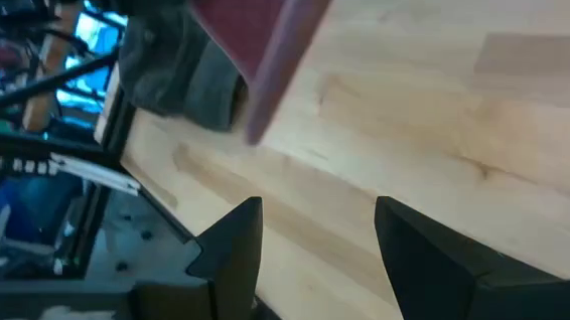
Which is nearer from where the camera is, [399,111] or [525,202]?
[525,202]

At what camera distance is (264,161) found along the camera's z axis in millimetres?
361

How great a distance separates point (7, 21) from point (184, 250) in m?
0.178

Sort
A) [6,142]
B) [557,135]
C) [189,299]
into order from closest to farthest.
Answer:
[189,299], [557,135], [6,142]

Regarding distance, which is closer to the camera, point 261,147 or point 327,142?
point 327,142

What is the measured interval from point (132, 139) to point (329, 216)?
1.653 feet

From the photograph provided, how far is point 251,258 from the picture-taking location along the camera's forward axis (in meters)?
0.088

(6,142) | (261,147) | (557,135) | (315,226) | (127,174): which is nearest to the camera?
(557,135)

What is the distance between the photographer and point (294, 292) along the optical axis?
0.299 metres

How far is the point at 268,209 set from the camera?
0.344 meters

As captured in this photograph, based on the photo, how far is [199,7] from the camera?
0.630ft

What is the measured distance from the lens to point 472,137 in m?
0.217

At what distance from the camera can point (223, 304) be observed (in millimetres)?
65

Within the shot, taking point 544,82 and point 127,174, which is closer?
point 544,82

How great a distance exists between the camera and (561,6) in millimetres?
195

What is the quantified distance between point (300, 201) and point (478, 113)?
0.168 meters

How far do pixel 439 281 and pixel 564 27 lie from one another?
214 mm

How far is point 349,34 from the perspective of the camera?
30.9 cm

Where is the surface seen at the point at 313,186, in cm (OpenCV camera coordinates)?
(2.7, 2.5, 30.6)

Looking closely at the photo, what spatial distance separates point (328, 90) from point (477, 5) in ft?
0.446

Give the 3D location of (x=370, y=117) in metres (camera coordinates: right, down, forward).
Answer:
(0.073, -0.036, 0.276)

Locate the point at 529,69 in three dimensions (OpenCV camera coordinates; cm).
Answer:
(15.5, -5.7, 20.1)

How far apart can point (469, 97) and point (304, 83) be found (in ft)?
0.535
